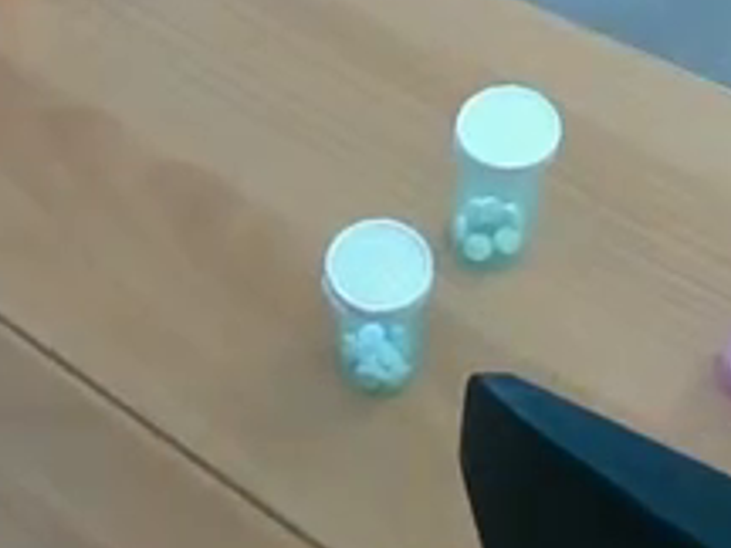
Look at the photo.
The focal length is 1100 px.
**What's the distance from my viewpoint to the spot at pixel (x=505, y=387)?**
10.7 centimeters

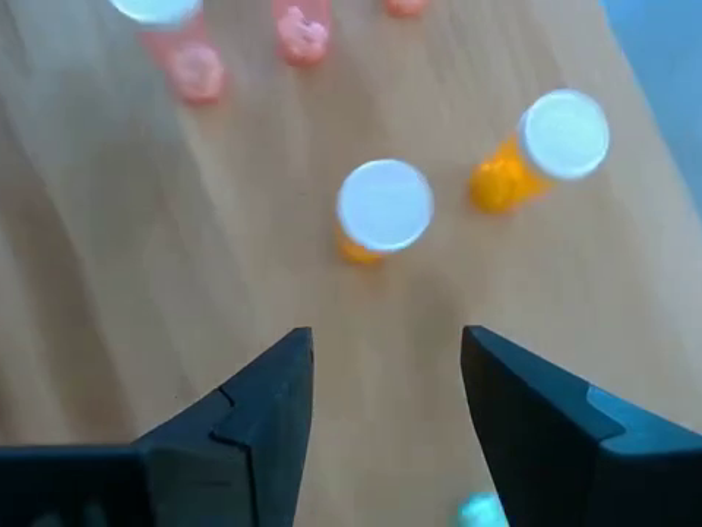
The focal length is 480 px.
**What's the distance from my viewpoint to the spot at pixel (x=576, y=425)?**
6.3 centimeters

